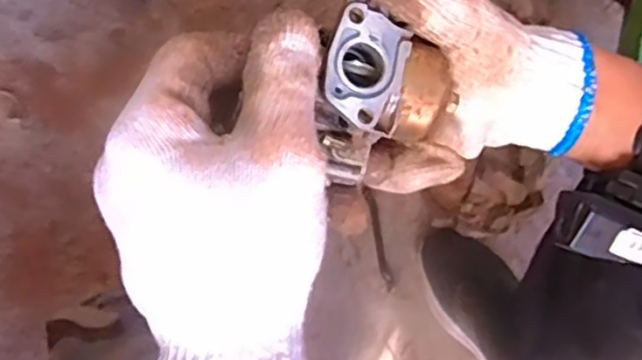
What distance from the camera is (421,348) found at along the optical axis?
852mm

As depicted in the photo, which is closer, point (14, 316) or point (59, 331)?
point (59, 331)

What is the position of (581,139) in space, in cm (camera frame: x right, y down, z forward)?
(13.6, -2.2, 37.2)

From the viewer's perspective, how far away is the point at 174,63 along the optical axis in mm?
256

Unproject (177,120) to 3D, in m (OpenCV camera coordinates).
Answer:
(-0.053, -0.022, 0.245)

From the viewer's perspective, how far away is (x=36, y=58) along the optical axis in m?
0.928

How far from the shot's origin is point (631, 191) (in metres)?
0.358

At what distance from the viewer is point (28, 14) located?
956 millimetres

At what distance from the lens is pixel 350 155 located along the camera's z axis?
1.052 ft

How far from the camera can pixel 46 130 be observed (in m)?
0.890

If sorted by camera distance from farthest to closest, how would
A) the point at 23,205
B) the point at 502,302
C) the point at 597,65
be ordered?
the point at 23,205 → the point at 502,302 → the point at 597,65

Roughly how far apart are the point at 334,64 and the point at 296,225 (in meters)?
0.081

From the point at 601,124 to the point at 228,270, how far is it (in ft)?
0.743

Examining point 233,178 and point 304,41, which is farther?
point 304,41

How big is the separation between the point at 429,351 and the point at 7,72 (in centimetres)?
67.0

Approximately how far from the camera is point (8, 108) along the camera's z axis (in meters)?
0.893

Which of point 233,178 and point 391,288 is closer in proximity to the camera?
point 233,178

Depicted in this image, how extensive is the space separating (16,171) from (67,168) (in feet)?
0.217

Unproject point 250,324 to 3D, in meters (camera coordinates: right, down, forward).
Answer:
(-0.024, 0.049, 0.237)

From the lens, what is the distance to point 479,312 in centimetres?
75.6

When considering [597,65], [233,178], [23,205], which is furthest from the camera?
[23,205]

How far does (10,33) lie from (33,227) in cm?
30.2

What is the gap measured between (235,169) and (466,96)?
15.4 centimetres
